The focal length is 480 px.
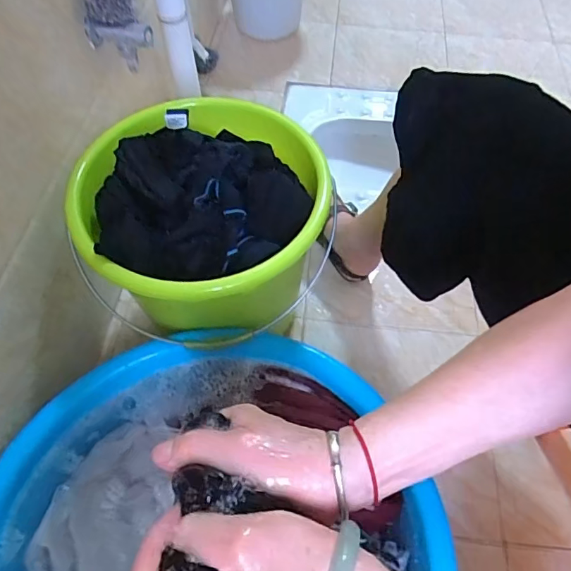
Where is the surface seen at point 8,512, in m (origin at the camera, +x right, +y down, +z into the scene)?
(-0.293, 0.240, 0.564)

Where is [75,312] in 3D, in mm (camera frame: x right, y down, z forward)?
(-289, 35, 699)

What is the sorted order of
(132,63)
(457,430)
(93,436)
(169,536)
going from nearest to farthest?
(169,536) < (457,430) < (93,436) < (132,63)

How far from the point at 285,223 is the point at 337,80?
2.281ft

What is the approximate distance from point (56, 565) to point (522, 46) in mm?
1329

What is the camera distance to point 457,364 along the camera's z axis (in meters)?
0.324

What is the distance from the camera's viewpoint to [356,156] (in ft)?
3.587

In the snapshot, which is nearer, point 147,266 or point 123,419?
point 147,266

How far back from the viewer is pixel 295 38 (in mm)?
1123

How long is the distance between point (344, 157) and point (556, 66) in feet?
1.934

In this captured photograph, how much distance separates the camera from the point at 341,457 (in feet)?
0.992

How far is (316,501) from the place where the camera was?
0.997ft

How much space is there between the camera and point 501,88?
427 millimetres

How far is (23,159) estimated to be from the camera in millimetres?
549

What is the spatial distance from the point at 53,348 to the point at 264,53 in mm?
869

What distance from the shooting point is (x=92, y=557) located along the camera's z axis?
0.555m

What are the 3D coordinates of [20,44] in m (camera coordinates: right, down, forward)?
(-0.283, -0.259, 0.517)

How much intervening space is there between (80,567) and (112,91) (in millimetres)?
591

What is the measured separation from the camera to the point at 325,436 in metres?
0.318

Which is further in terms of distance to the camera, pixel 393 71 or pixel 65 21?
pixel 393 71

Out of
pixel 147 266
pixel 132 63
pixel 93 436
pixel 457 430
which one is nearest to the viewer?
pixel 457 430

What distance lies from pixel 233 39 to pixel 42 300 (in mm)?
844

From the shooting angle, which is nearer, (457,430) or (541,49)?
(457,430)
